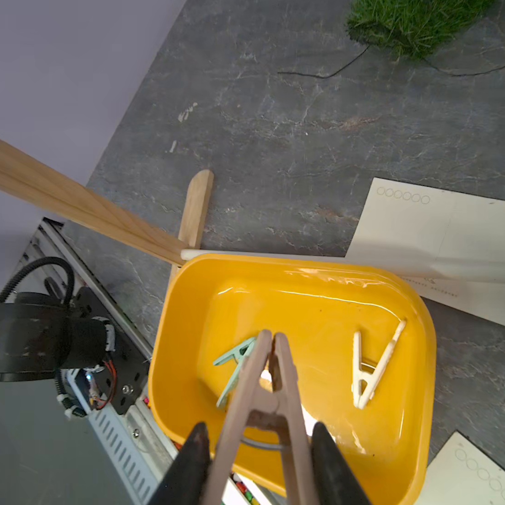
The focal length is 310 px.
Question: Could you estimate how far the white rod at <457, 269> is from the fingertips of the gripper? [cm] Return JSON.
Answer: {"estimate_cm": 23.1}

Question: Ignoring left-right and up-down, how far ahead of the fingers along the approach axis is the yellow tray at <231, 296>? [cm] Return JSON.
Answer: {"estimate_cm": 23.8}

Question: Could you work out how far sideways the hand needs to shift to line up with the yellow tray? [cm] Return JSON. Count right as positive.
Answer: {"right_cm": -3.1}

